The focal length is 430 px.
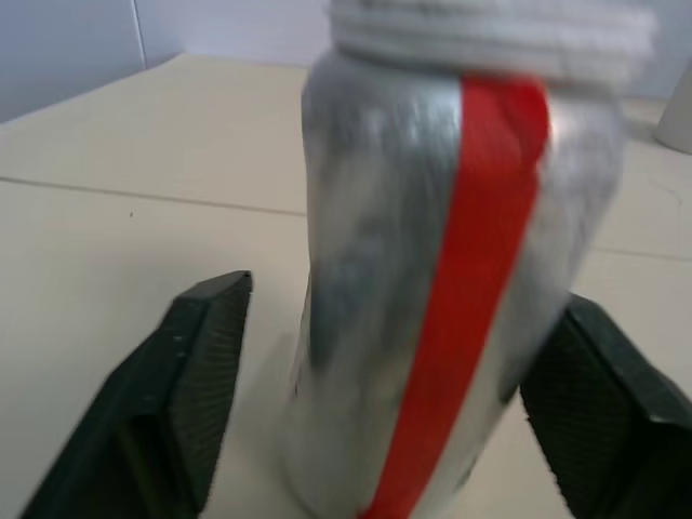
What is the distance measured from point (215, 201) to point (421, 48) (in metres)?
0.16

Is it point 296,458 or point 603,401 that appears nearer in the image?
point 603,401

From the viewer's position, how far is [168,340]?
6.6 cm

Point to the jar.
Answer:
(434, 269)

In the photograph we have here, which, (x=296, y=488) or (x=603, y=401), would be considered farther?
(x=296, y=488)

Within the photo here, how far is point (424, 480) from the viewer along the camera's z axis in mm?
77

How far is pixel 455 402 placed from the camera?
0.07 meters

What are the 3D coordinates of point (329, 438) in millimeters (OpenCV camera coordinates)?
(-3, 32, 77)

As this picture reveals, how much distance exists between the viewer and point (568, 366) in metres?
0.07

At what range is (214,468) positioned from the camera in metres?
0.07

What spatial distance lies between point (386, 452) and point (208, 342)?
0.117ft

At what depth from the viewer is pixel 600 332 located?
6.7 centimetres

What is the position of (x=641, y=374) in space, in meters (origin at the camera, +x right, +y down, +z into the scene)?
(0.043, 0.016, 0.061)

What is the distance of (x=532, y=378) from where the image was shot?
0.07m

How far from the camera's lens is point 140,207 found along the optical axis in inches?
7.53
